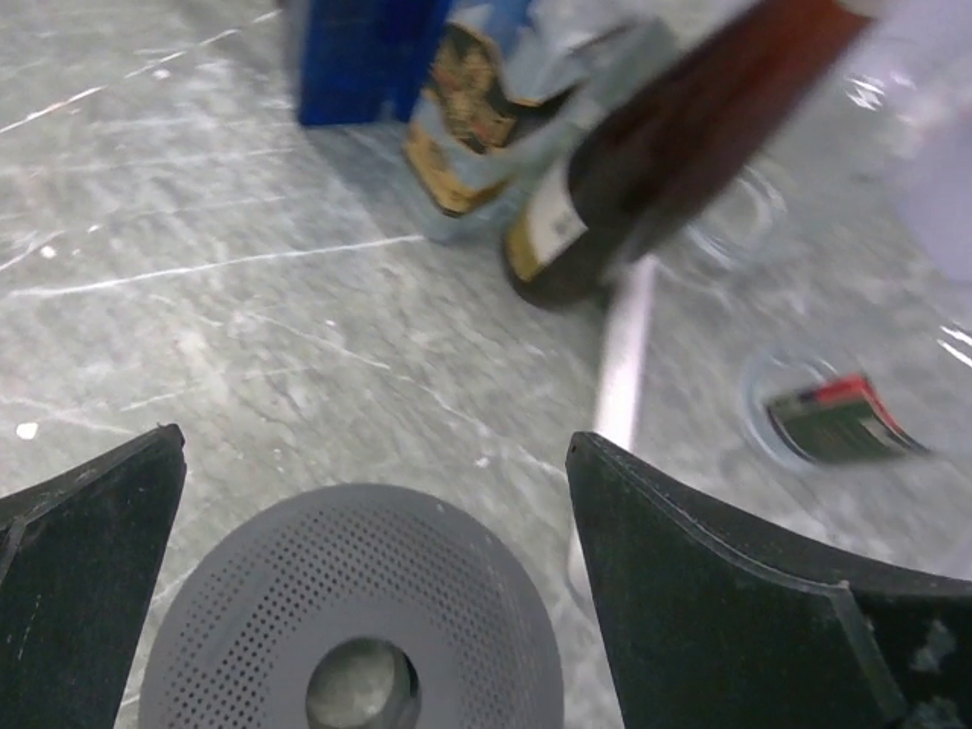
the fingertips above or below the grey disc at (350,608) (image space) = above
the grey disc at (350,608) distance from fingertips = 19 centimetres
